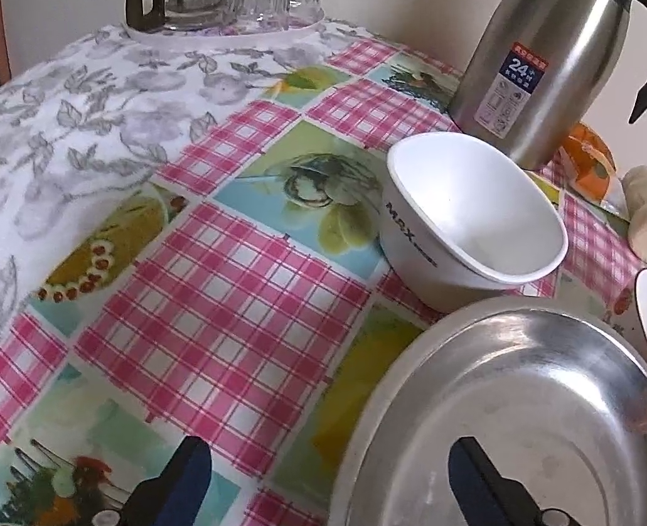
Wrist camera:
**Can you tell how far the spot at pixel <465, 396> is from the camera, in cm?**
It's 15.8 centimeters away.

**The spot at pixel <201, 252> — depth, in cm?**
Approximately 21.9 centimeters.

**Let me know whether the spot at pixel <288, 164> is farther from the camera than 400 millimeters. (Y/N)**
N.

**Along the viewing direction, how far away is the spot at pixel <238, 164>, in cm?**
Around 26.8 centimeters.

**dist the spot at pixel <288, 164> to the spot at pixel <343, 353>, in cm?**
14.7 centimeters

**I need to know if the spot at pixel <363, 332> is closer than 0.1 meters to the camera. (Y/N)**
N.

